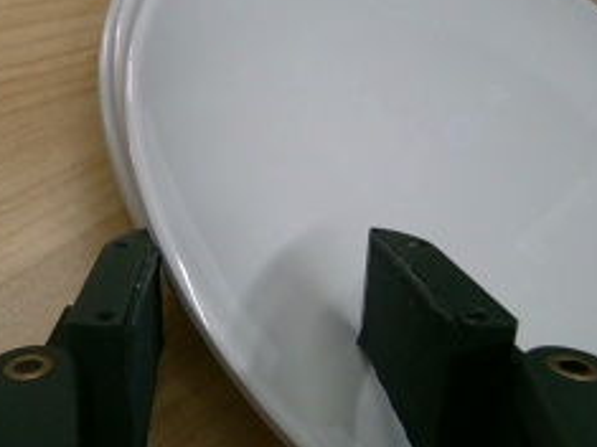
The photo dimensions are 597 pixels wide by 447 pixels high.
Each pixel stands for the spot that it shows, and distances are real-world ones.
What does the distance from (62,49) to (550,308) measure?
0.145m

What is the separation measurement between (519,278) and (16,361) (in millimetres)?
129

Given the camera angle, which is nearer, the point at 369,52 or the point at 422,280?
the point at 422,280

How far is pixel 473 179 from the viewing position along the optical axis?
6.84 inches

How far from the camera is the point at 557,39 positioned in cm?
21.5

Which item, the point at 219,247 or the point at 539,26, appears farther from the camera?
the point at 539,26

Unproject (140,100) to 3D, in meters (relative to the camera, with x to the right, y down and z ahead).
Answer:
(-0.030, -0.023, 0.101)

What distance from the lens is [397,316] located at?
0.086 meters

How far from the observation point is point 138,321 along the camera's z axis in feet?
0.227

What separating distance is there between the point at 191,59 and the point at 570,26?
6.21 inches

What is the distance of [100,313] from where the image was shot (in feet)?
0.219

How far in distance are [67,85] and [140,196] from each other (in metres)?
0.063

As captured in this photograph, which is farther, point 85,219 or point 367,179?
point 367,179

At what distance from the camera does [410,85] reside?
181mm

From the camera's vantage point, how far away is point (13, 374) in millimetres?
60

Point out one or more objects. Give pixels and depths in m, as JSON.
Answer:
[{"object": "top plate", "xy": [440, 102], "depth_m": 0.184}]

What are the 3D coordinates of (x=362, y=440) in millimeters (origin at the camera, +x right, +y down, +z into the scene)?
(10, 36, 91)

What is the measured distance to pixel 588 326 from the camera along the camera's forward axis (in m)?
0.152
